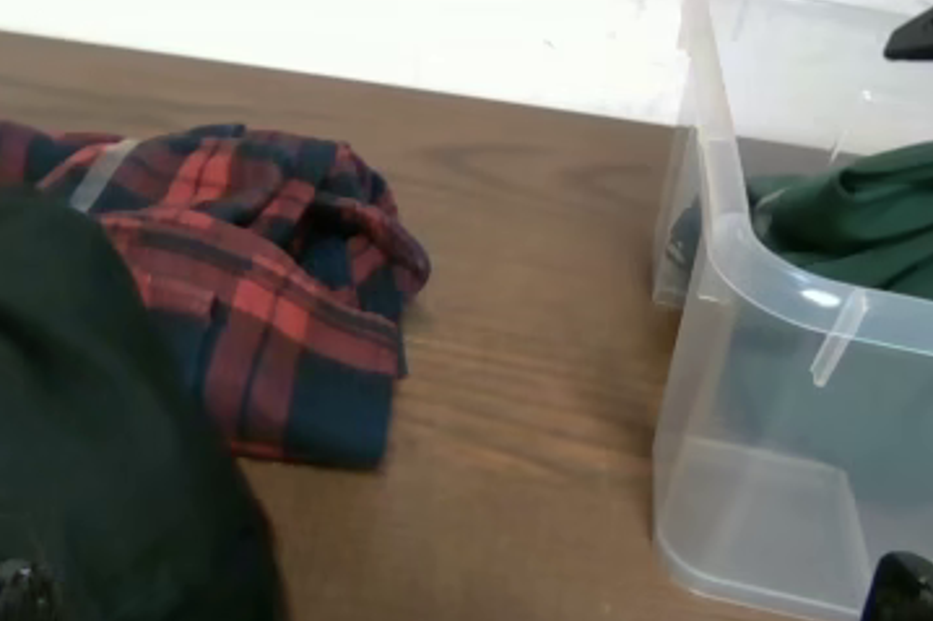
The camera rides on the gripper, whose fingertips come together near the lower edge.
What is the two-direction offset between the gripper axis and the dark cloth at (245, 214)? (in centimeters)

Left 7.9 cm, then down 4.3 cm.

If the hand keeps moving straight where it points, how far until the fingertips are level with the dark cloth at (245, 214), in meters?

0.245 m.

